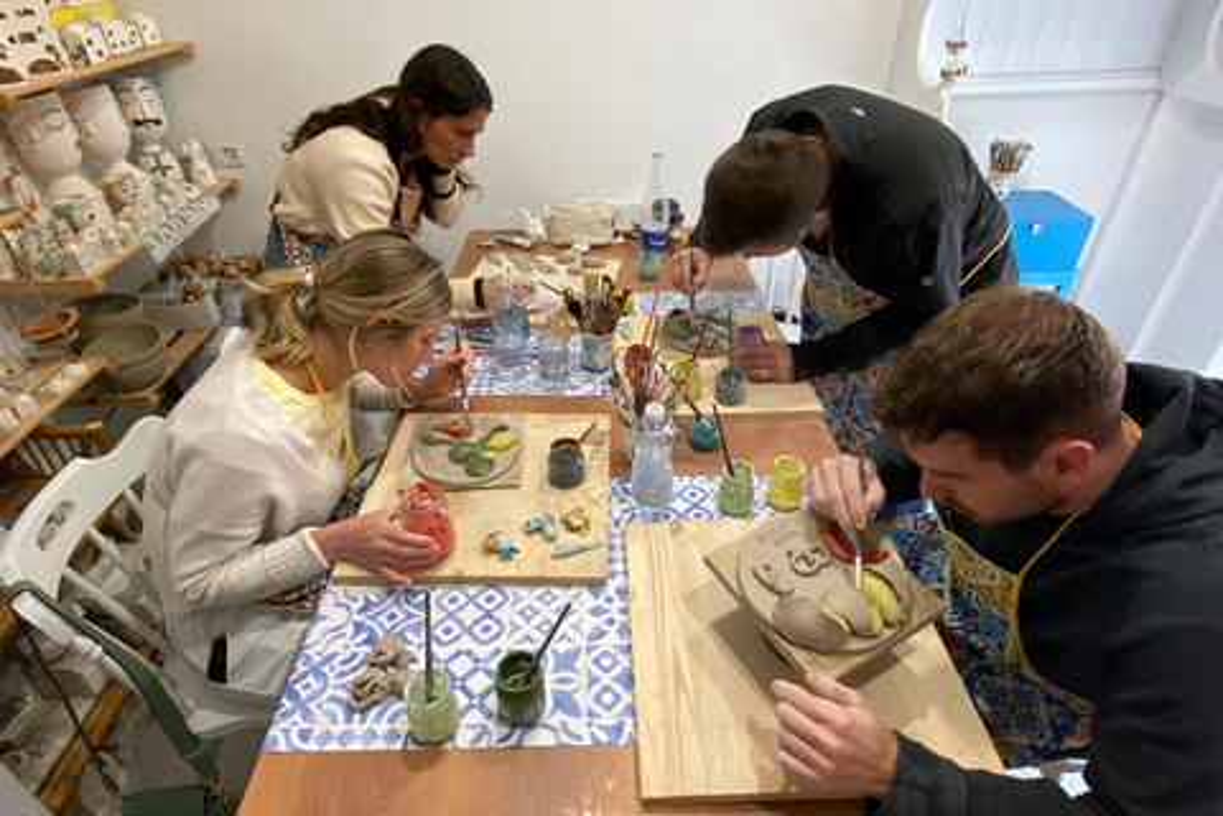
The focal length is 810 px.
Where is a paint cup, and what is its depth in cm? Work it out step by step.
Location: (431, 710)
Opposite edges: (434, 669), (434, 743)
Apparent span = 743 - 669 = 74 px
True span ≈ 8.3 cm
Depth = focal length × true span / apparent span = 810 × 8.3 / 74 = 90.9 cm
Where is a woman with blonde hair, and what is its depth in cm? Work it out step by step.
Location: (291, 455)
Opposite edges: (200, 664), (393, 230)
Apparent span = √((393 - 200)² + (664 - 230)²) = 475 px
True span ≈ 67.8 cm
Depth = focal length × true span / apparent span = 810 × 67.8 / 475 = 115.6 cm
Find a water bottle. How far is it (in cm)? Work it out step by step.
Location: (653, 223)
Opposite edges: (650, 279), (658, 154)
Apparent span = √((658 - 650)² + (279 - 154)²) = 125 px
True span ≈ 31.7 cm
Depth = focal length × true span / apparent span = 810 × 31.7 / 125 = 205.4 cm
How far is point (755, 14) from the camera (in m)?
2.210
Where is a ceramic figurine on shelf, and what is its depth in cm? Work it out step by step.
Location: (108, 141)
Opposite edges: (82, 87), (138, 202)
Apparent span = √((138 - 82)² + (202 - 87)²) = 128 px
True span ≈ 31.4 cm
Depth = focal length × true span / apparent span = 810 × 31.4 / 128 = 198.7 cm
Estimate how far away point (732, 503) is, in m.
1.199
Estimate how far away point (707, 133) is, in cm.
239.3
